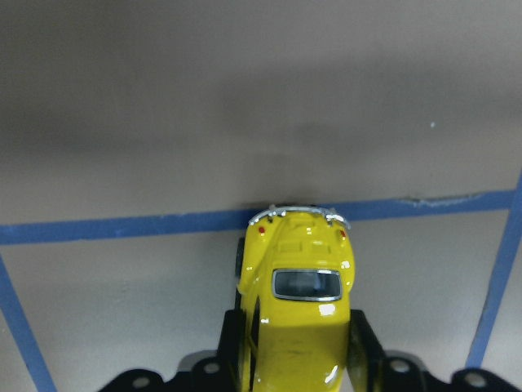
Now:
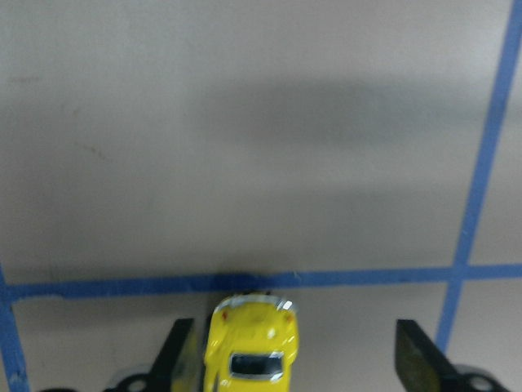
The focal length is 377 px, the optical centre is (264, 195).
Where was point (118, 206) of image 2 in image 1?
out of view
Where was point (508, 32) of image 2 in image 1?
out of view
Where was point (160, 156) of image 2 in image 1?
out of view
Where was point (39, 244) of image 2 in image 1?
out of view
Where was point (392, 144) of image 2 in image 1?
out of view
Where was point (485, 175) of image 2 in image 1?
out of view
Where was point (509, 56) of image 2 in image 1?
out of view
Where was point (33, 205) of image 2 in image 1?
out of view
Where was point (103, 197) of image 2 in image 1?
out of view
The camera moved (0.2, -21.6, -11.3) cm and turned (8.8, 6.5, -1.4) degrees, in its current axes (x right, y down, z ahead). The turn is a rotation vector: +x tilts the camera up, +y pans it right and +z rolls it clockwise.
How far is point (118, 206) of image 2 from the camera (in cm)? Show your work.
In image 1: out of view, so can't triangulate
Depth by eye ≈ 18.9 cm
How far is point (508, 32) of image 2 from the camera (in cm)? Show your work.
In image 1: out of view, so can't triangulate
Depth by eye ≈ 19.1 cm
